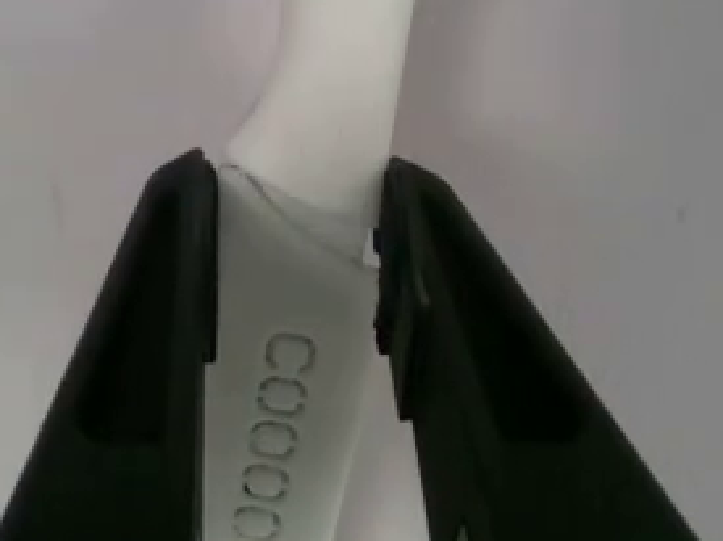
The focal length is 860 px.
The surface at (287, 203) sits 0.12 m from the camera.
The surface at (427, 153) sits 0.16 m from the camera.
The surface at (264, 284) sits 0.13 m from the camera.
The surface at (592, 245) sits 0.16 m from the camera.
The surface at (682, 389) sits 0.17 m from the camera.
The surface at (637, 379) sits 0.17 m from the camera.
